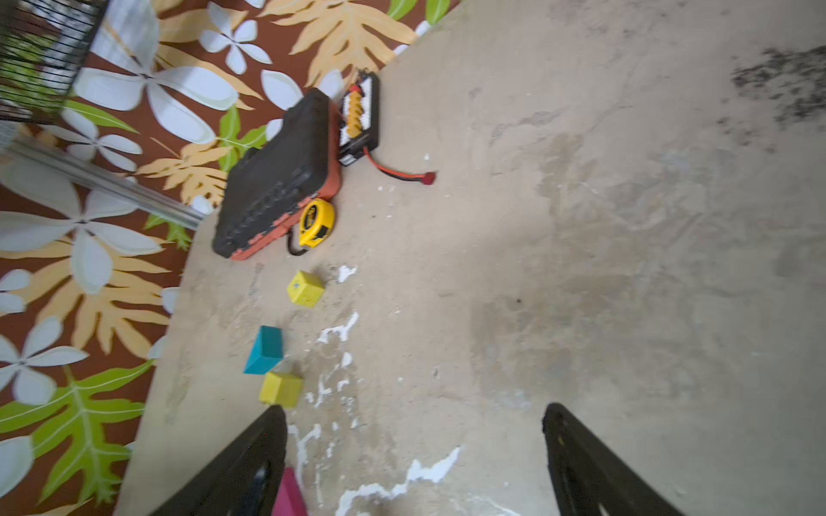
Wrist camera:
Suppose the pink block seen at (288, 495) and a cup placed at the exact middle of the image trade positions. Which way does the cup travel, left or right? Left
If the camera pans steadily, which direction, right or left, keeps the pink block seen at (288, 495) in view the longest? Left
